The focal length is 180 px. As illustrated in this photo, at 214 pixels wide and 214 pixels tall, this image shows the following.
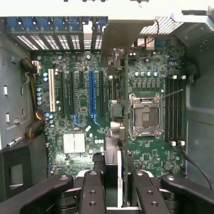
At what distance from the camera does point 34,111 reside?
35.8cm

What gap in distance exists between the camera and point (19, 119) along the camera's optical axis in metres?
0.285

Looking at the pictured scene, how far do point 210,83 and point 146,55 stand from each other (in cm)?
13.8

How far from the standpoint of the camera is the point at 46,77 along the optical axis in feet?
1.167

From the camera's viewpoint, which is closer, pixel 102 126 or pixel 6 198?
pixel 6 198

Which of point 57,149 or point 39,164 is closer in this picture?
point 39,164

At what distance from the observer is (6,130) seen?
239 millimetres

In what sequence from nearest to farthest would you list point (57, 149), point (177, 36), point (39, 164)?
point (39, 164), point (177, 36), point (57, 149)

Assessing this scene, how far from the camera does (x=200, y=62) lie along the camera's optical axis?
1.124 ft

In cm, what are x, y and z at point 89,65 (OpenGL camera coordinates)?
(-3.6, 8.6, -36.8)

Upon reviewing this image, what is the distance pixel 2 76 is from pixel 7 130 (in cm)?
7.4

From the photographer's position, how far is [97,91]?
372 millimetres

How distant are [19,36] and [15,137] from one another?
0.155 m

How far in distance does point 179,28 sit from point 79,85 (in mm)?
215

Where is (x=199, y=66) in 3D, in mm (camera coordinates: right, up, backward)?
(180, 79, -346)

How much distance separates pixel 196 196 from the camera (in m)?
0.086

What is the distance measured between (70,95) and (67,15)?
7.02 inches

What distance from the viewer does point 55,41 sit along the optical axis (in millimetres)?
297

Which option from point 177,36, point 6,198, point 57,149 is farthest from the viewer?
point 57,149

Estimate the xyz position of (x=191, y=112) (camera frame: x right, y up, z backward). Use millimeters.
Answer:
(181, -11, -378)

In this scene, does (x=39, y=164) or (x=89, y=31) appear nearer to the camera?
(x=89, y=31)

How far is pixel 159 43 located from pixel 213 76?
0.427 feet

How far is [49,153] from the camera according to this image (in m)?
0.371
